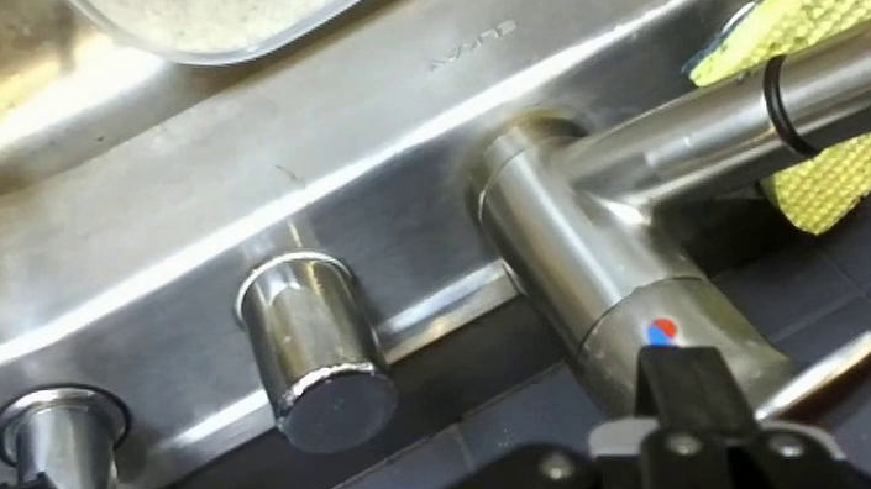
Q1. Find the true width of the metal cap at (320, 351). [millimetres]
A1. About 42 millimetres, judging by the image.

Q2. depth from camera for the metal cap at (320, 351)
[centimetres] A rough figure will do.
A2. It's about 31 centimetres away.

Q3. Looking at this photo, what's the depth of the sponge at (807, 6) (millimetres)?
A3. Approximately 305 millimetres.

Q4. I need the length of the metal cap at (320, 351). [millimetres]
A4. It's about 77 millimetres long.

